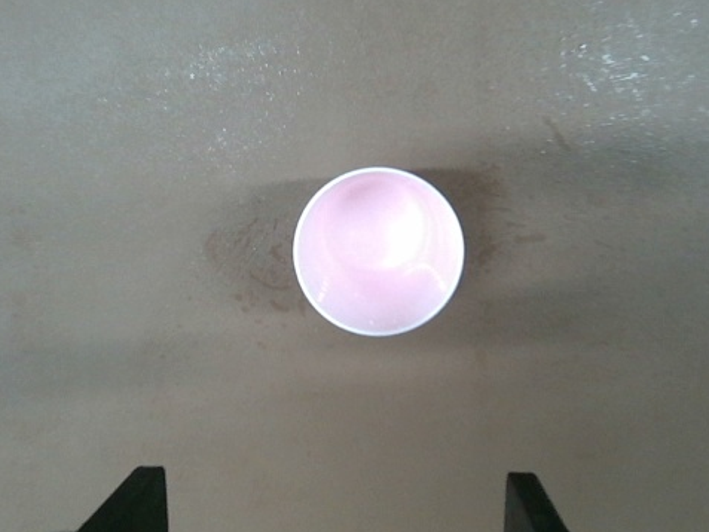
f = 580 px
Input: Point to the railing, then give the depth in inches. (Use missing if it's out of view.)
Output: missing
Input: what is distance of the pink cup to the camera
Give it in inches. (Use missing if it's out of view.)
Output: 13.1 in.
